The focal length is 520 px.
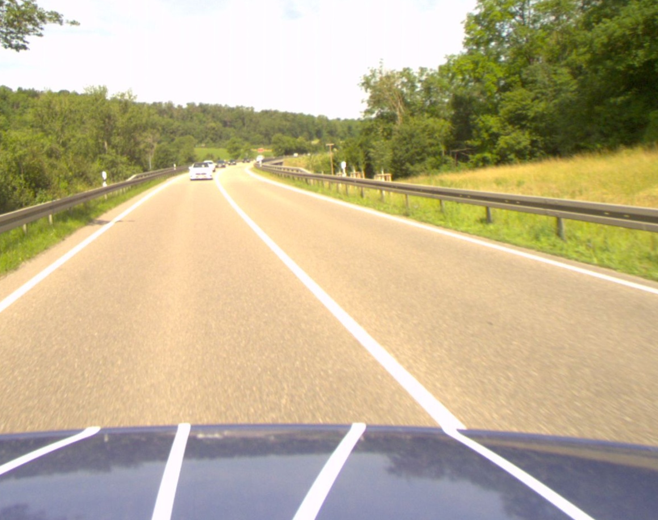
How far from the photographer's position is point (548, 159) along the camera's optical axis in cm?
5303

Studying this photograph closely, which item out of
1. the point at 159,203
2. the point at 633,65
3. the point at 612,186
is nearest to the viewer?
the point at 159,203

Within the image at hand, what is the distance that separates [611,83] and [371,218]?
34.8 metres

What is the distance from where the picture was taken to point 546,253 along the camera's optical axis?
371 inches

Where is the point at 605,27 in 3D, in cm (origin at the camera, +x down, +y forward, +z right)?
(-1585, 3894, 1789)

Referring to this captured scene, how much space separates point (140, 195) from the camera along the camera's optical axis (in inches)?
941

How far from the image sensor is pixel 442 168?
6637 centimetres

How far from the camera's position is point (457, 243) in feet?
36.3

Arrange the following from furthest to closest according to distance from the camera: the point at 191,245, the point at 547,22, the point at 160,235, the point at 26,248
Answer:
1. the point at 547,22
2. the point at 160,235
3. the point at 191,245
4. the point at 26,248

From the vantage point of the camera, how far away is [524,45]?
6170 cm

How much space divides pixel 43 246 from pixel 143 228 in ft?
11.2

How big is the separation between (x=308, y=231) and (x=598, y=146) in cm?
4082

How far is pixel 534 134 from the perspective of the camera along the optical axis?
53.9m

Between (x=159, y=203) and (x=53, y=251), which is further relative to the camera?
(x=159, y=203)

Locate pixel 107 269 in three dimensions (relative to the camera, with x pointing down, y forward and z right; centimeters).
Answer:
(23, 777, -351)

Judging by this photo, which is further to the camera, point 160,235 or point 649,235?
point 160,235

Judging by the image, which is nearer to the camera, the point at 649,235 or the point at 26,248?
the point at 649,235

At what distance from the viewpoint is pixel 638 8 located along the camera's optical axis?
126ft

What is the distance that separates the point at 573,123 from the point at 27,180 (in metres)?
46.8

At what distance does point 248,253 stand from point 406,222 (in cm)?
572

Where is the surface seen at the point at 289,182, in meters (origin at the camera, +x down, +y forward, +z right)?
(-4.92, 33.82, -2.70)

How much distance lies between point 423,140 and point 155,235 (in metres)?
60.1

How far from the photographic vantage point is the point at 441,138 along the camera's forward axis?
69703 mm
